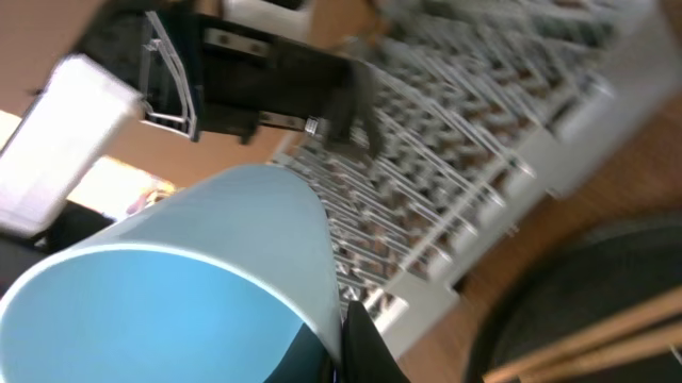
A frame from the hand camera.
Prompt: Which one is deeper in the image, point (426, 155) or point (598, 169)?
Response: point (426, 155)

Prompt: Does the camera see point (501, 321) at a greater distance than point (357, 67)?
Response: yes

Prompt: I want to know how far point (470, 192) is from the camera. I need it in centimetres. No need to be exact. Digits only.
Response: 33

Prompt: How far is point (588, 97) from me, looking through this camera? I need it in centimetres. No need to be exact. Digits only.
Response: 31

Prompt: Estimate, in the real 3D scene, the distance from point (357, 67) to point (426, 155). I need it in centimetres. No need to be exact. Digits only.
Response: 32

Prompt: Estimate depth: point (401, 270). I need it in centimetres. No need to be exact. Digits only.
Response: 36

